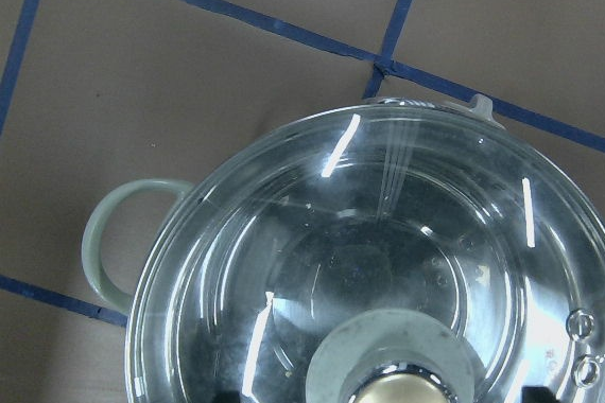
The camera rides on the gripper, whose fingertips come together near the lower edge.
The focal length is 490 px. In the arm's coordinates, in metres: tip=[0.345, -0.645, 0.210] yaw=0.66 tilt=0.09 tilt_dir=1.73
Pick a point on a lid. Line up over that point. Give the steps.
Lid: pixel (362, 244)
Spot straight below the gripper: (373, 385)
Offset right in the picture ≈ 0.005 m (as if seen from straight overhead; perspective puts the point's pixel left of the landing spot)
Offset up in the picture ≈ 0.041 m
Picture right, in the arm's axes = (cos(yaw), sin(yaw)) = (cos(0.66), sin(0.66)) = (0.790, 0.613)
Picture up, in the arm's axes = (-sin(yaw), cos(yaw)) = (-0.613, 0.790)
Move = offset right × picture right + offset up × picture up = 0.005 × (0.790, 0.613) + 0.041 × (-0.613, 0.790) = (-0.021, 0.035) m
Target = tip + move = (0.345, -0.645) + (-0.021, 0.035) = (0.324, -0.610) m
Length of the move = √((-0.021)² + 0.035²) = 0.041 m
Lined up before the move (within 0.02 m)? 0.041 ≥ 0.02, so no
